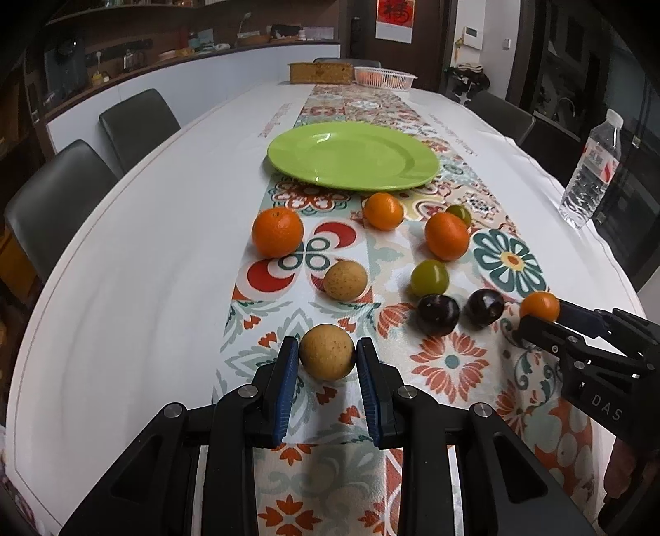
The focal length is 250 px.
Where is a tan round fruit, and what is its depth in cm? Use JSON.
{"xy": [327, 357], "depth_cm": 11.3}
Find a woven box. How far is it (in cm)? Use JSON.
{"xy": [321, 72], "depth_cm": 74.6}
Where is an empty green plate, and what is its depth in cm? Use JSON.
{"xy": [371, 144], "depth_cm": 32.3}
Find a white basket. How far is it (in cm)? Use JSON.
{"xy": [385, 77], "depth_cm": 72.9}
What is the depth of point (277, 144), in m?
0.290
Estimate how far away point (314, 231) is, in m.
0.212
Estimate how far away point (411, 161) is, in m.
0.287
